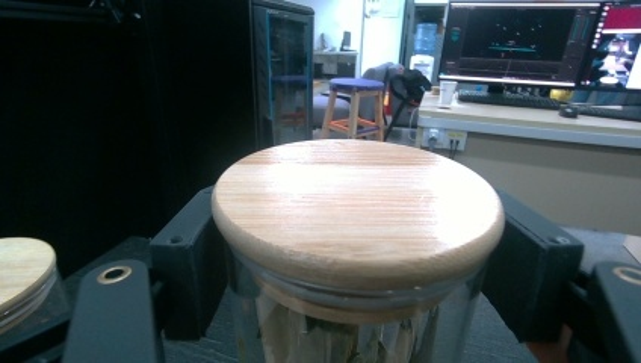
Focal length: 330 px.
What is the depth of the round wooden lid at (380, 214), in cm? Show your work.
Physical size ~ 6.1 cm
Opposite edges: (213, 214), (502, 214)
Size in pixels = 502 - 213 = 289 px
Distance = focal length * physical size / size in pixels = 330 * 6.1 / 289 = 7.0 cm
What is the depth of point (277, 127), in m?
1.50
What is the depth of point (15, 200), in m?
0.94
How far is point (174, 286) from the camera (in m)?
0.07
